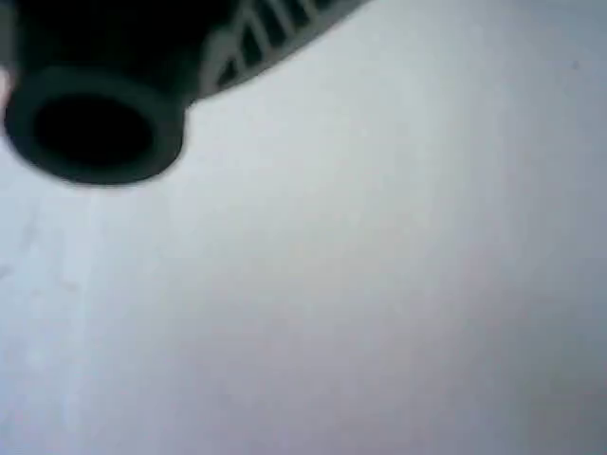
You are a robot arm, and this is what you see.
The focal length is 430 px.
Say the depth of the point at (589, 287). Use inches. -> approx. 8.6 in
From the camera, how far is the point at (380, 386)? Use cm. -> approx. 22.4 cm
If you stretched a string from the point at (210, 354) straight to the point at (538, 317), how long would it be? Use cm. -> approx. 16.9 cm
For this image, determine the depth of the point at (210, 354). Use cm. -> approx. 21.9 cm
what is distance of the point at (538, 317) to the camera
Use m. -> approx. 0.219 m
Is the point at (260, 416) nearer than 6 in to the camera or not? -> no
